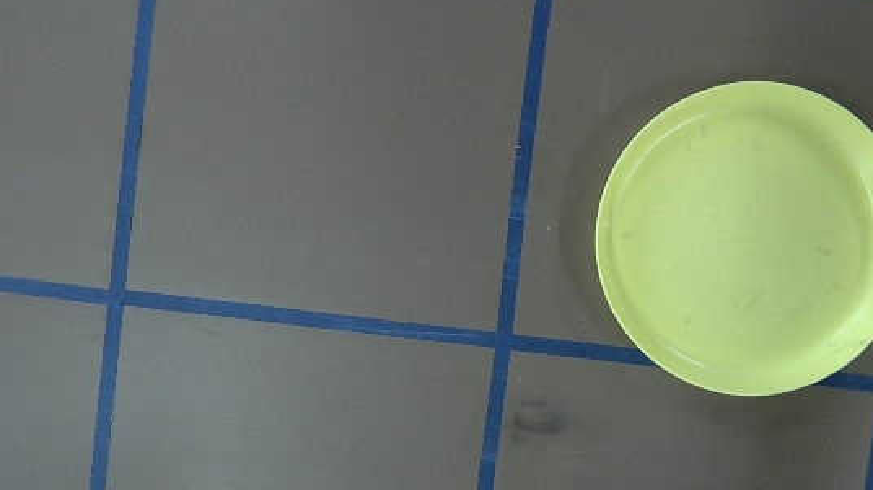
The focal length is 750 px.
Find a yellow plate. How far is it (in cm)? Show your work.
Position in the image: (753, 238)
Endpoints: (753, 82), (753, 396)
Apparent size = 396 - 82 = 314 px
Physical size: about 18.6 cm
Depth = focal length * physical size / apparent size = 750 * 18.6 / 314 = 44.4 cm
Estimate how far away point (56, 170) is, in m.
0.469
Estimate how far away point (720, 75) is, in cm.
45.6
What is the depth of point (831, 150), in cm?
45.0
